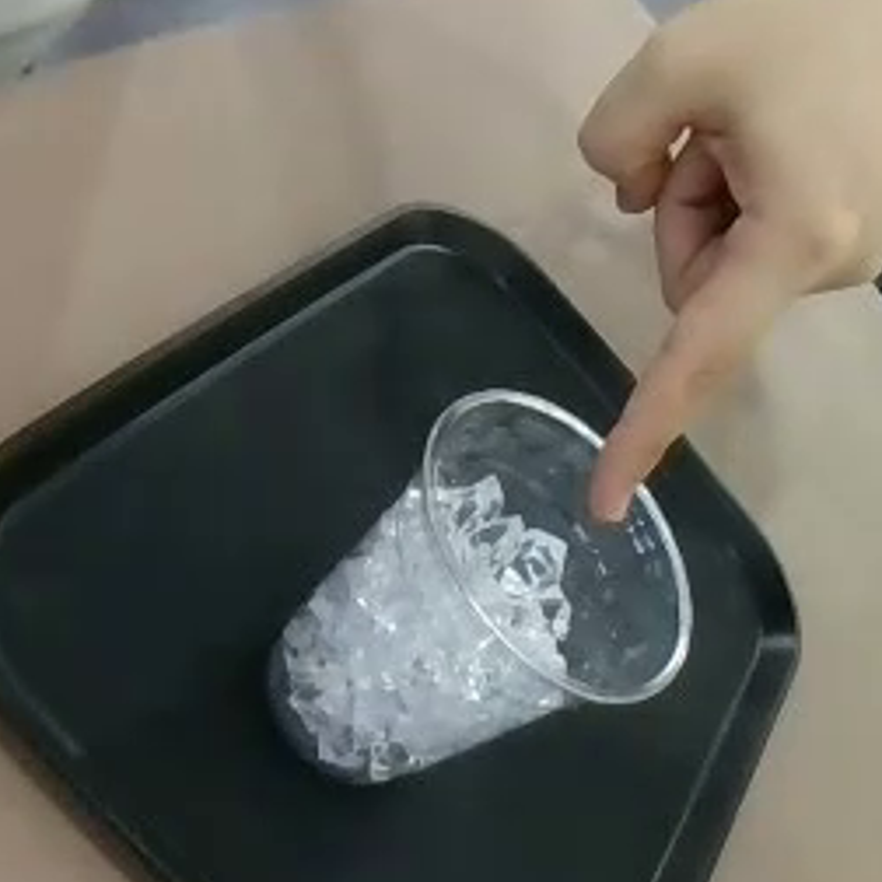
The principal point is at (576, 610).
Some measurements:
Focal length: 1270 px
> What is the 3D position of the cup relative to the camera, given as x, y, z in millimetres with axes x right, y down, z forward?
(-25, -2, 308)
